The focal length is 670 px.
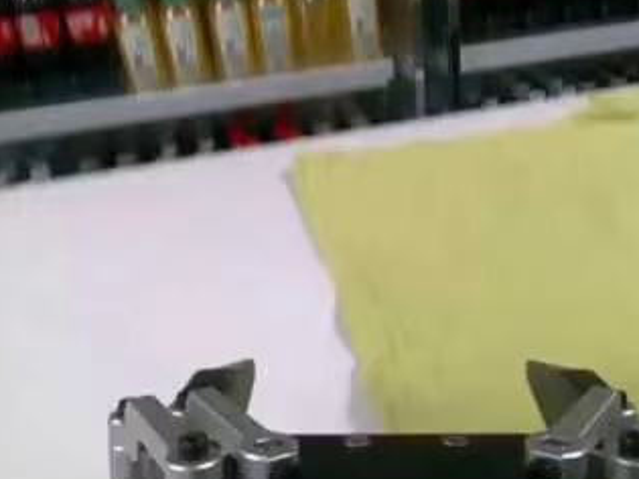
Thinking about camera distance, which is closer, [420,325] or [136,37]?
[420,325]

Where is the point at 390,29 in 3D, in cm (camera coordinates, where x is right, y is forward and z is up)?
(11.6, 107.0, 34.1)

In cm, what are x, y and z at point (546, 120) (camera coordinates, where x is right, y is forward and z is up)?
(20.8, 59.7, 10.8)

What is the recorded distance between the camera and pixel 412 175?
0.520 meters

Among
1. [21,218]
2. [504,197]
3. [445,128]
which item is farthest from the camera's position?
[445,128]

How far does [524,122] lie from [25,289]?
434mm

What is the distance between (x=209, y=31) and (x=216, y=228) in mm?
670

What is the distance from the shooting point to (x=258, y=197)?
51.8cm

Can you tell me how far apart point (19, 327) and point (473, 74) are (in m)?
1.111

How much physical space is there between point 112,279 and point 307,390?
0.176 m

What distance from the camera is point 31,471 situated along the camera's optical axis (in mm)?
302

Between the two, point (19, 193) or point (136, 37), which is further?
point (136, 37)

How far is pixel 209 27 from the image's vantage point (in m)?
1.058

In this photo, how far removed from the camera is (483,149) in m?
0.549

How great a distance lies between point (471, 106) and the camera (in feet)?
4.323

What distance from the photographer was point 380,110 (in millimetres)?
1261

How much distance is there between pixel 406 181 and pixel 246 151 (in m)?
0.163

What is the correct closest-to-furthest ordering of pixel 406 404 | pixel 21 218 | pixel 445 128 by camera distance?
1. pixel 406 404
2. pixel 21 218
3. pixel 445 128

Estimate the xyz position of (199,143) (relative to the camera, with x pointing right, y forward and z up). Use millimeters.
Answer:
(-222, 1257, 181)

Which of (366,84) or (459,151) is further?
(366,84)

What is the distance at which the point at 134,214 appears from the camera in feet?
1.692

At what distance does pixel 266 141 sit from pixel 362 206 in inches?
29.17

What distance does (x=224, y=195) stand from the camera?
52.8 cm
